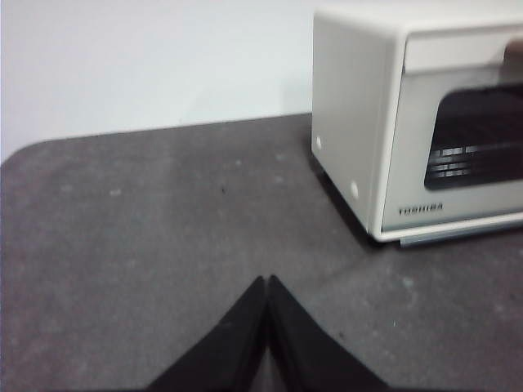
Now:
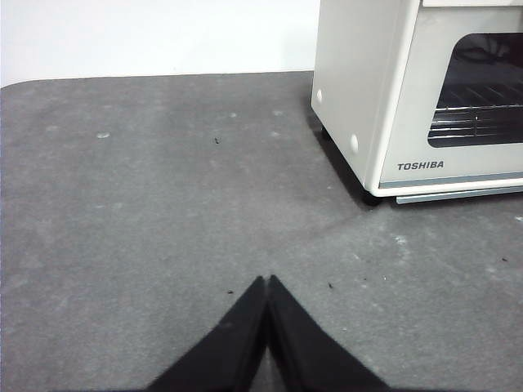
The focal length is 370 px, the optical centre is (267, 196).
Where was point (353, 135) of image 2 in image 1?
[353, 182]
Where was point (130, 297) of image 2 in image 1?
[146, 358]
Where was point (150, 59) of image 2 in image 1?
[157, 113]
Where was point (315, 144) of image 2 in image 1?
[317, 187]
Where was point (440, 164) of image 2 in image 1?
[440, 206]
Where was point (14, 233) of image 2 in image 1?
[33, 298]
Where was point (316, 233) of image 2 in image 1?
[324, 280]
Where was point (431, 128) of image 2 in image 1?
[426, 173]
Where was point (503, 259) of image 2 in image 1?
[511, 296]
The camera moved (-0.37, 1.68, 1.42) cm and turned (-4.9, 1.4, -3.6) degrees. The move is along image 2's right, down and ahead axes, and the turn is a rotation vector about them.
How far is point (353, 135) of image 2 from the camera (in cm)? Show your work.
Match in image 1: (353, 182)
Lens distortion: small
Without the rotation = (353, 182) rotated by (4.9, -1.4, 3.6) degrees = (346, 155)
Shift in y = 155 - 135 = 20 px
Pixels from centre = 155 - 196 = -41 px
Depth = (focal length * move down - pixels from centre * move ahead) / shift = (370 * 1.68 - (-41) * 1.42) / 20 = (621.6 - (-58.22)) / 20 = 679.82 / 20 = 34.0 cm
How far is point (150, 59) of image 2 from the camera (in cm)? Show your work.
Match in image 1: (157, 113)
Lens distortion: small
Without the rotation = (157, 113) rotated by (4.9, -1.4, 3.6) degrees = (151, 71)
Shift in y = 71 - 59 = 12 px
Pixels from centre = 71 - 196 = -125 px
Depth = (focal length * move down - pixels from centre * move ahead) / shift = (370 * 1.68 - (-125) * 1.42) / 12 = (621.6 - (-177.5)) / 12 = 799.1 / 12 = 66.6 cm
